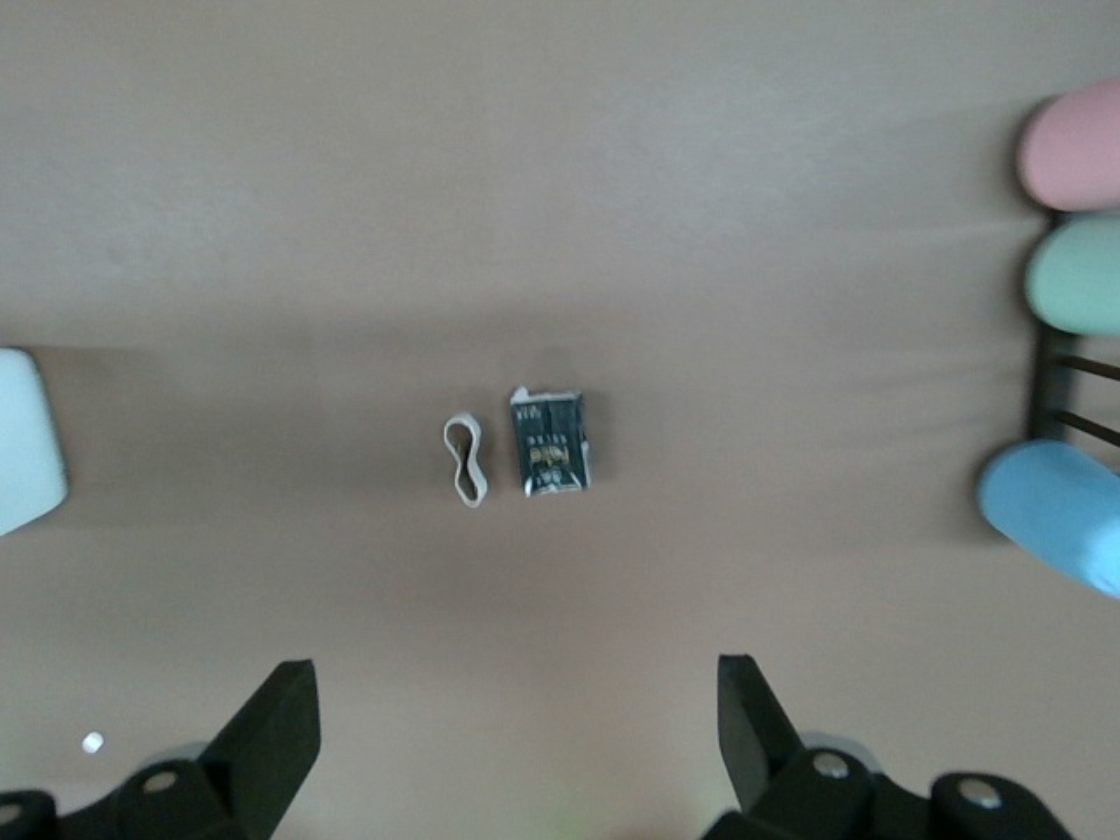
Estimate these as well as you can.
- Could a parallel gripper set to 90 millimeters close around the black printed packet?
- yep
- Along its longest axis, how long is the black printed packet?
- I'd say 75 millimeters.
